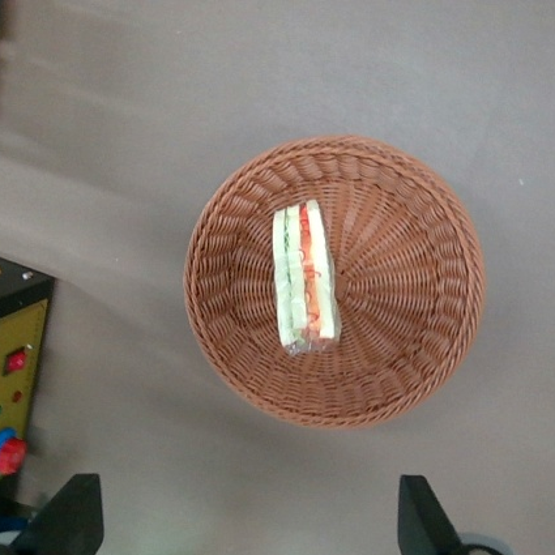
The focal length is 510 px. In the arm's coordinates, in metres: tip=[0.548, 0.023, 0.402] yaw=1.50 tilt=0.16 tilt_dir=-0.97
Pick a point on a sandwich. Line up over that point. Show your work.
Sandwich: pixel (303, 274)
Where the gripper would land: (316, 293)
Gap right in the picture ≈ -0.013 m
Gap up in the picture ≈ 0.014 m
Picture right, in the arm's axes = (cos(yaw), sin(yaw)) = (cos(1.50), sin(1.50)) = (0.071, 0.997)
Picture up, in the arm's axes = (-sin(yaw), cos(yaw)) = (-0.997, 0.071)
Move = gap right × picture right + gap up × picture up = -0.013 × (0.071, 0.997) + 0.014 × (-0.997, 0.071) = (-0.015, -0.012) m
Target = tip + move = (0.548, 0.023) + (-0.015, -0.012) = (0.533, 0.011) m
Distance to move = √((-0.015)² + (-0.012)²) = 0.019 m
Already lined up (within 0.02 m)? 0.019 < 0.02, so yes
